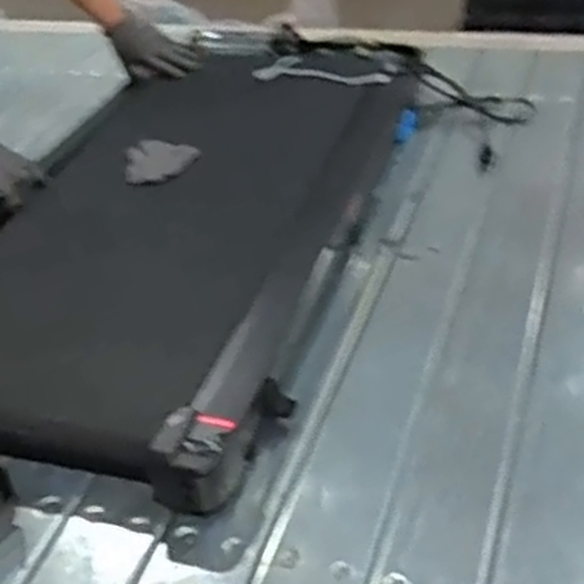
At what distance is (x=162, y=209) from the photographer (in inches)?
51.11

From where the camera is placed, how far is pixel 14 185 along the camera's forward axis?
1.30 metres

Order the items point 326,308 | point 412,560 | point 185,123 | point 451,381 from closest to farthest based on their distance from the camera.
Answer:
1. point 412,560
2. point 451,381
3. point 326,308
4. point 185,123

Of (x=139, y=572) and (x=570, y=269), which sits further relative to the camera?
(x=570, y=269)

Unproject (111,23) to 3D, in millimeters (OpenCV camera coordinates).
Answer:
(-324, -480, 1665)

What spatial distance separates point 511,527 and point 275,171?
679mm

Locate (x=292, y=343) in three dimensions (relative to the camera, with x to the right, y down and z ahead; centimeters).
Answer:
(0.1, 6.1, 108.2)

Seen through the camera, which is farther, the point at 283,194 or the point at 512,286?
the point at 283,194

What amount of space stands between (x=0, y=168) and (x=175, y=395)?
442mm

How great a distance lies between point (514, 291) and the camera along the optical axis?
3.859 ft

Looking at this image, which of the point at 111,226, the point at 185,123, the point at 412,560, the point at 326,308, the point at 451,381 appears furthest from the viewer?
the point at 185,123

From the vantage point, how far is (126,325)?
46.58 inches

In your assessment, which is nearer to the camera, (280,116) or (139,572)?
(139,572)

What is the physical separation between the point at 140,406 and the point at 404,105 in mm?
766

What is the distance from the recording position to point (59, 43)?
2227 millimetres

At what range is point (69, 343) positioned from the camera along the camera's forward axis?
3.815 ft

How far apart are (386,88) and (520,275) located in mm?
504

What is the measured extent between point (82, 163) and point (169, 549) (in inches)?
27.86

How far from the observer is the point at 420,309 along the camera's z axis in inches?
44.67

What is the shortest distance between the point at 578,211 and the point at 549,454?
524mm

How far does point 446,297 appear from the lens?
1155 mm

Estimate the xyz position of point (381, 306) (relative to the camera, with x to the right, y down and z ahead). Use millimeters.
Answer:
(111, 18, 1141)

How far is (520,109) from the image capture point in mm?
1633
